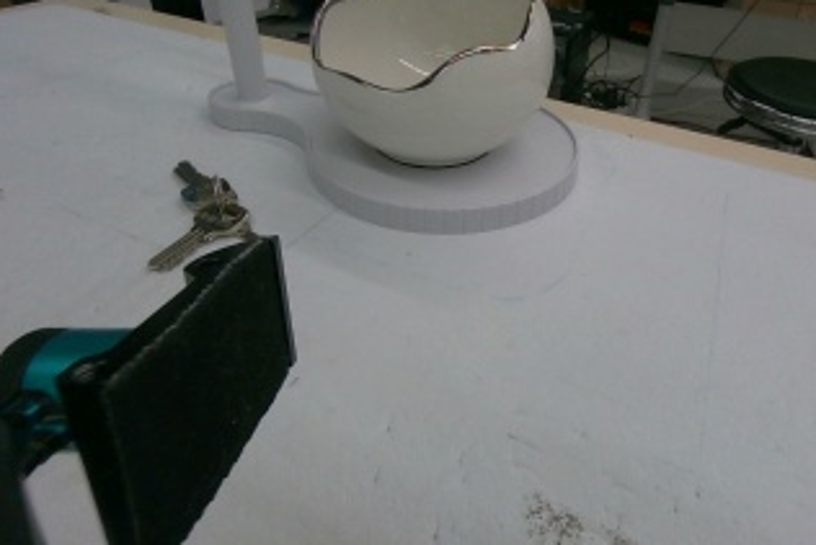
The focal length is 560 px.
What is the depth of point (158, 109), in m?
0.385
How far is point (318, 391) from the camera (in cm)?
21.0
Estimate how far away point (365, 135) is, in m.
0.295
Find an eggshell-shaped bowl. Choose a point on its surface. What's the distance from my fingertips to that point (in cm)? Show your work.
Where the fingertips would meet: at (539, 277), depth ≈ 11.2 cm
Eggshell-shaped bowl: at (432, 40), depth ≈ 35.6 cm
Ahead = object depth - fingertip depth = 35.6 - 11.2 = 24.4 cm
Right of the fingertips ≈ -4.8 cm
Down from the fingertips ≈ -13.3 cm
Straight-line distance = √(ahead² + right² + down²) = √(24.4² + (-4.8)² + (-13.3)²) = 28.2 cm
